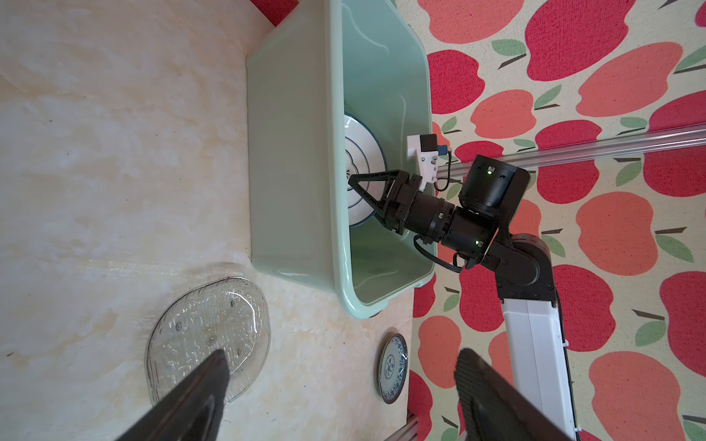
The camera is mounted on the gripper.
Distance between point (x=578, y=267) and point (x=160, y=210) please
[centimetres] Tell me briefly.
approx 87.3 cm
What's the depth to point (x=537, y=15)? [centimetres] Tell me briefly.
Roughly 40.2 cm.
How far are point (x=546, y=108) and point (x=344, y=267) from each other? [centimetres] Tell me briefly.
Straight line: 63.5 cm.
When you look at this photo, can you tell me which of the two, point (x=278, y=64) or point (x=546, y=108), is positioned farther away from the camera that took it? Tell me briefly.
Point (x=546, y=108).
